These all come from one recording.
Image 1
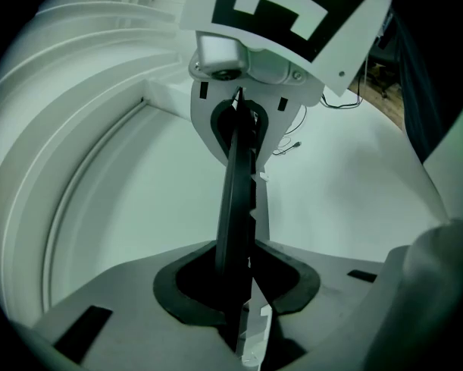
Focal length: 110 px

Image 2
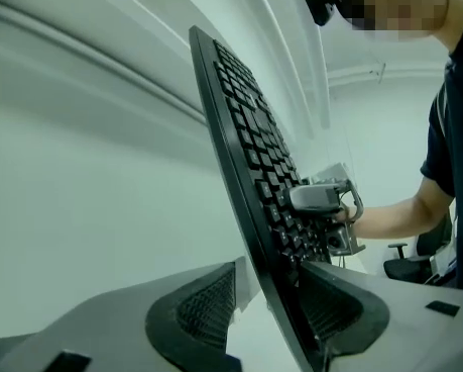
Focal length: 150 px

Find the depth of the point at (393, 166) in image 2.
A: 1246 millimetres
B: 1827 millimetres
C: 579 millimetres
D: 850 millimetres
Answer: A
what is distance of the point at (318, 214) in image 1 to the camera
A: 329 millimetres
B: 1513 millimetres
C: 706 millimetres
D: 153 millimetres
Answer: A
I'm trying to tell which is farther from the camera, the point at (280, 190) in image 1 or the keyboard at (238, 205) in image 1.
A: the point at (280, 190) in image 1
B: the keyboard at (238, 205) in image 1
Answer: A
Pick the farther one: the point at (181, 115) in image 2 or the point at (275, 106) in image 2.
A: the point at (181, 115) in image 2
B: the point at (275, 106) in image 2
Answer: B
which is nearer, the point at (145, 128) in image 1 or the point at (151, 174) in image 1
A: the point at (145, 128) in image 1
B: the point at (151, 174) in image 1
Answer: B
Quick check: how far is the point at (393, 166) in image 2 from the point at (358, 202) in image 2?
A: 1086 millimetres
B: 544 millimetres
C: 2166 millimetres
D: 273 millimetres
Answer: C
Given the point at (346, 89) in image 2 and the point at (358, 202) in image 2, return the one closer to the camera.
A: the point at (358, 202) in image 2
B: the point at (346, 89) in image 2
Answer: A
